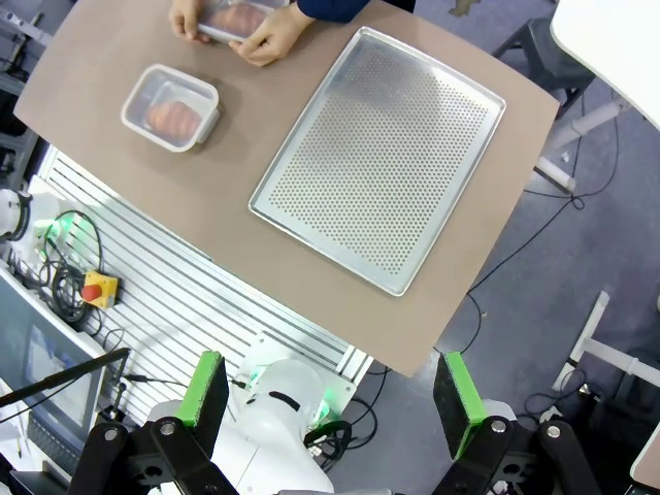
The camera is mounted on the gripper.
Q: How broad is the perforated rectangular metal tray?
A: Around 30.9 cm, I'd say.
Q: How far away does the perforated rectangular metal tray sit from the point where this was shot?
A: I'd estimate 62.5 cm.
